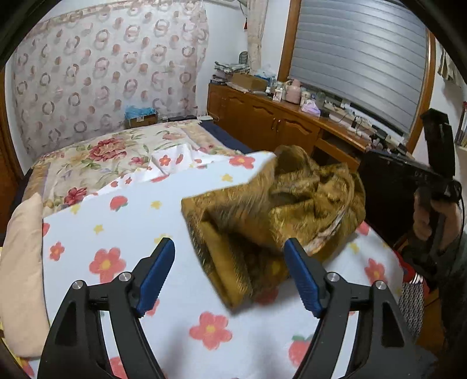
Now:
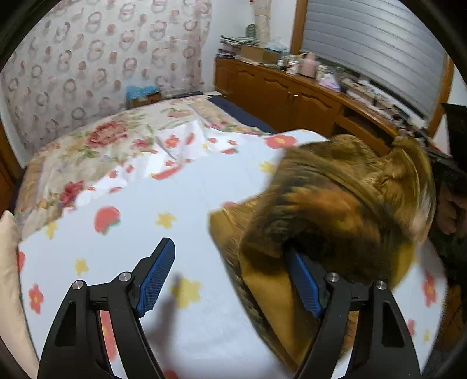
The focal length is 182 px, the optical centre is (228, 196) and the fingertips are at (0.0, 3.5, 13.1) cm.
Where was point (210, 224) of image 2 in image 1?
[181, 207]
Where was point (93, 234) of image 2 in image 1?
[109, 211]
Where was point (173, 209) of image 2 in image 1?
[162, 200]
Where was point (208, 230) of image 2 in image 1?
[181, 212]
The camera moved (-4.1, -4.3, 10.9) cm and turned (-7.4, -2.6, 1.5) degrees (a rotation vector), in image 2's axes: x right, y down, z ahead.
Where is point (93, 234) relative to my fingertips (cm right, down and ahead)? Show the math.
Match in image 1: (109, 211)
Lens distortion: too large to triangulate
Depth by eye ≈ 14.3 cm
Right of the camera ≈ -13.7 cm
Down from the camera ≈ 3.8 cm
From the fingertips = (right, down, depth) - fingertips = (-13.7, 3.8, 14.3) - (0.0, 3.5, 13.1) = (-13.7, 0.3, 1.2) cm
Is that point where the fingertips would close? no
